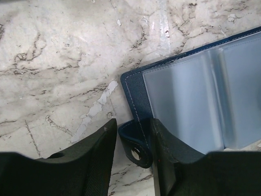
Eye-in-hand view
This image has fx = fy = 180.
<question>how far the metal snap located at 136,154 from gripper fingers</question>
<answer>The metal snap located at 136,154 sits 26 mm from the gripper's fingertips.</answer>
